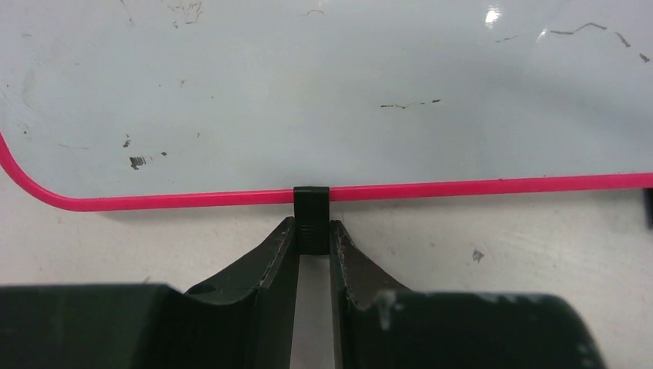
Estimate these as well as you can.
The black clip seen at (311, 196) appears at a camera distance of 13 centimeters.
